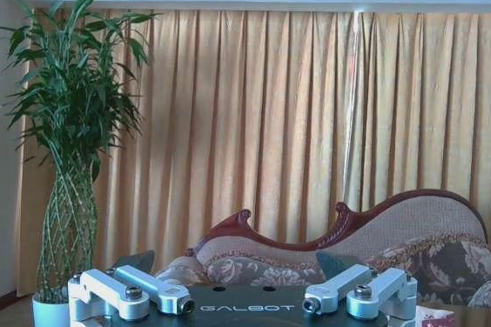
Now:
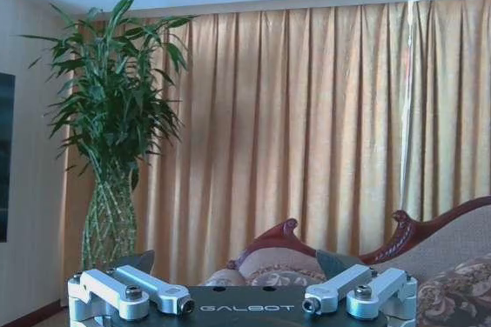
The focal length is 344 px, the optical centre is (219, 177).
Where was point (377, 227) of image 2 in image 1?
[322, 217]
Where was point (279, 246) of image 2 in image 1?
[234, 235]
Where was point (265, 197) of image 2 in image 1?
[222, 189]
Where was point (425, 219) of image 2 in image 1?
[363, 210]
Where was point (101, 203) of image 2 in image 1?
[61, 194]
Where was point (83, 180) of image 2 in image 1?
[41, 171]
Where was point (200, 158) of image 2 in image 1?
[160, 151]
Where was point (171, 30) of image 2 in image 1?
[132, 25]
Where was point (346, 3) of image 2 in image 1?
[299, 9]
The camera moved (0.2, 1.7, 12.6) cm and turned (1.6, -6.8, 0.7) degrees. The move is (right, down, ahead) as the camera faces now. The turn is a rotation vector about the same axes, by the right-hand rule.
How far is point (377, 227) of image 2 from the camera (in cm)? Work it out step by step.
Match in image 1: (322, 217)
Lens distortion: small
With the camera's turn undone = (322, 217) rotated by (-1.6, 6.8, -0.7) degrees = (369, 227)
Disparity in x = 369 − 377 = -8 px, too small to triangulate
Estimated depth ≈ 225.2 cm
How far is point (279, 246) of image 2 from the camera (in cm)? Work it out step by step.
Match in image 1: (234, 235)
Lens distortion: small
With the camera's turn undone = (234, 235) rotated by (-1.6, 6.8, -0.7) degrees = (276, 245)
Disparity in x = 276 − 279 = -3 px, too small to triangulate
Estimated depth ≈ 185.6 cm
